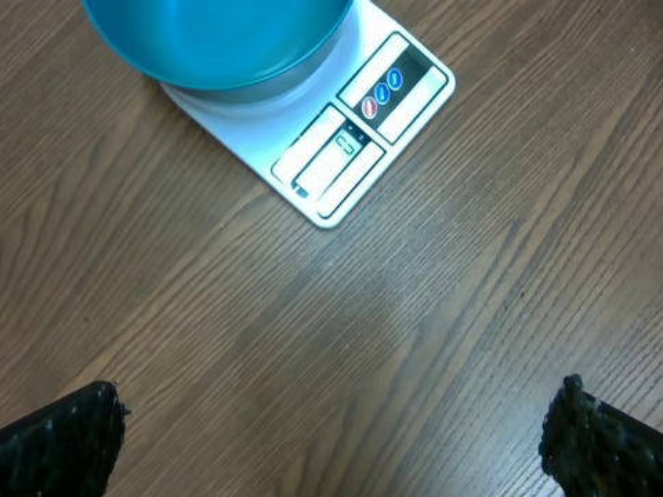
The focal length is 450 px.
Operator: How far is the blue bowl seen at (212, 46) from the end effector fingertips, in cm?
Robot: approximately 29.8 cm
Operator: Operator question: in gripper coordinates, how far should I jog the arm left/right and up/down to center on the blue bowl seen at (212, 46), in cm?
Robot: 9.1 cm left; 6.2 cm up
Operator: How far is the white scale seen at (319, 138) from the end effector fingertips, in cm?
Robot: approximately 25.6 cm
